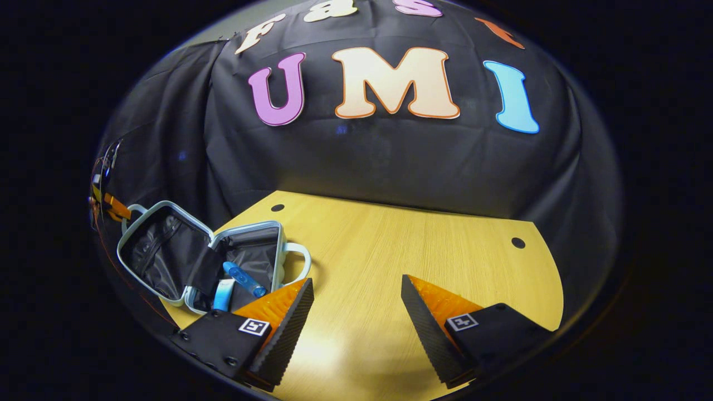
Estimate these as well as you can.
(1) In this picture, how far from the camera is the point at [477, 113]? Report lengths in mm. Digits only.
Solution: 358
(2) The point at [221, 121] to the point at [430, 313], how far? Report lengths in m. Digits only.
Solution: 1.066
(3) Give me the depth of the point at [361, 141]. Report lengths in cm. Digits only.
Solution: 51.8
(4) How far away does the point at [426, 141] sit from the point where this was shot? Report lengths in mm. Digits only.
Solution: 457
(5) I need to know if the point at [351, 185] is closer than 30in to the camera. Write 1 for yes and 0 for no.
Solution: 1
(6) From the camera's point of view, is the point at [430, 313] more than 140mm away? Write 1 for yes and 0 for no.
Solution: 0
